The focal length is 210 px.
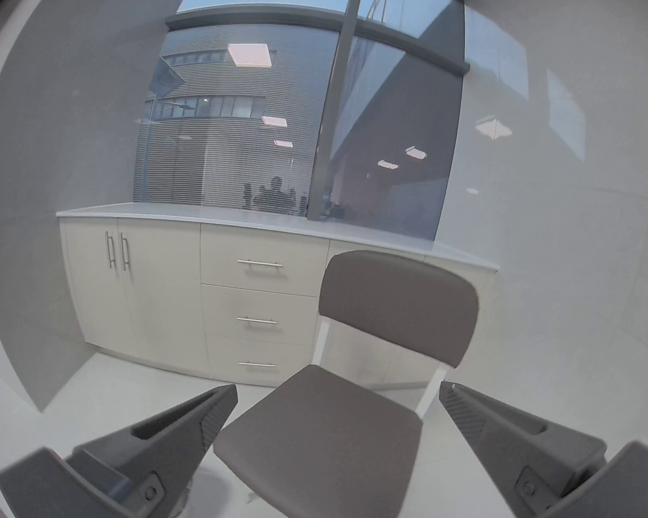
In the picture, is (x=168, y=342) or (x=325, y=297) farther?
(x=168, y=342)

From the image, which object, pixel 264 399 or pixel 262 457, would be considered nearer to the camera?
pixel 262 457

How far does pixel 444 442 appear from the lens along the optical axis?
690 mm

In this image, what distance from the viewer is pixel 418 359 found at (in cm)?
91.3

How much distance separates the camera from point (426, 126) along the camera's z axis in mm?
1161

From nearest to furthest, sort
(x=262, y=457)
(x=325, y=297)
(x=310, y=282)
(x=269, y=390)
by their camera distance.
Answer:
(x=262, y=457)
(x=325, y=297)
(x=310, y=282)
(x=269, y=390)

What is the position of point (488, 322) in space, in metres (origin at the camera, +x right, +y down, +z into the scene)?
(0.775, 0.282, 0.812)

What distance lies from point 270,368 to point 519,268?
1163 mm

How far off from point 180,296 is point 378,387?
0.995m

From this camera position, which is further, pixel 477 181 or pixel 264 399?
pixel 477 181

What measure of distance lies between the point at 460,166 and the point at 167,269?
162.9 centimetres

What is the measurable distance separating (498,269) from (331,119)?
117.5cm

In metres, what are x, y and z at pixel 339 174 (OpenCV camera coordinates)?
(0.085, -0.487, 1.193)

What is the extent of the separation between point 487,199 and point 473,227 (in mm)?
171

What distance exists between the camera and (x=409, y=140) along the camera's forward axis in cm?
117.8

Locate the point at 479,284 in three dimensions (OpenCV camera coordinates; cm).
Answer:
(70.6, 10.3, 82.6)

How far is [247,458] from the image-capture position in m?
0.281

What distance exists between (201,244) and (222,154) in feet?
2.334

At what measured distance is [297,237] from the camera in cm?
71.2

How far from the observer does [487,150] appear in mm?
916

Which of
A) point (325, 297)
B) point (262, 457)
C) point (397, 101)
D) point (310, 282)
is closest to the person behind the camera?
point (262, 457)

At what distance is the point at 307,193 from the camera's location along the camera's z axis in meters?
1.234

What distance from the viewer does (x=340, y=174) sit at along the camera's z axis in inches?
47.05
